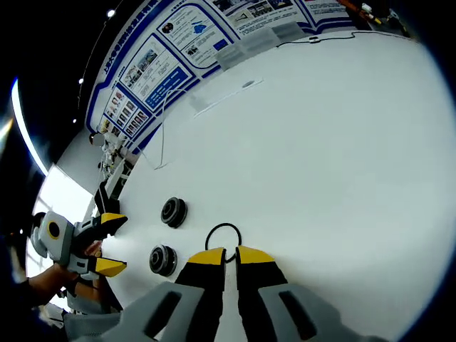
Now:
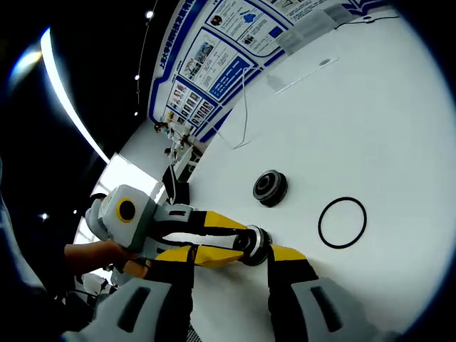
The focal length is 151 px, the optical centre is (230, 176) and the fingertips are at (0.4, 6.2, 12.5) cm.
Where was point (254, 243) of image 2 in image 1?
[161, 258]
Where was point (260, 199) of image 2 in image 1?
[165, 222]
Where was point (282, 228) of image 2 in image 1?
[182, 245]
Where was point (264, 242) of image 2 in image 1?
[168, 257]
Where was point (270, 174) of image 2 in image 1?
[172, 202]
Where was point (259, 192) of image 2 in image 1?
[164, 216]
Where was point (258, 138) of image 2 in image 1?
[174, 161]
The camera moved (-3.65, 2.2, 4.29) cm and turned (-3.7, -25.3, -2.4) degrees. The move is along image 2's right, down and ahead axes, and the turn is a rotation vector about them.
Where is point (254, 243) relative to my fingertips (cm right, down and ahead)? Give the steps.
Match in image 1: (161, 258)
Lens distortion: too large to triangulate
Depth ≈ 13.1 cm
Right of the camera ≈ 2.2 cm
Down from the camera ≈ 6.3 cm
From the fingertips = (right, down, depth) − fingertips = (2.2, 6.3, 13.1) − (0.4, 6.2, 12.5) = (1.8, 0.1, 0.6) cm
Between the fingers? maybe
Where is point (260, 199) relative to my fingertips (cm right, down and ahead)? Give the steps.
Match in image 1: (165, 222)
Lens distortion: too large to triangulate
Depth ≈ 16.8 cm
Right of the camera = (x − centre x) × depth ÷ focal length = (260 − 230) × 16.8 ÷ 151 = 3.3 cm
Down from the camera = (y − centre y) × depth ÷ focal length = (199 − 176) × 16.8 ÷ 151 = 2.6 cm
From the fingertips = (right, down, depth) − fingertips = (3.3, 2.6, 16.8) − (0.4, 6.2, 12.5) = (2.9, -3.6, 4.3) cm
Between the fingers? no
